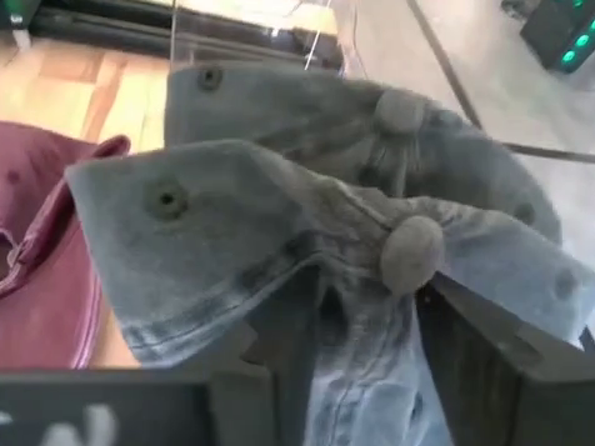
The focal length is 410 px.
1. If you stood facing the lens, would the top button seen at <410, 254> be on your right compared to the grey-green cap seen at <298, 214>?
No.
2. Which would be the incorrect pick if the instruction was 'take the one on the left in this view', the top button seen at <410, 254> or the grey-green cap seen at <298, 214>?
The top button.
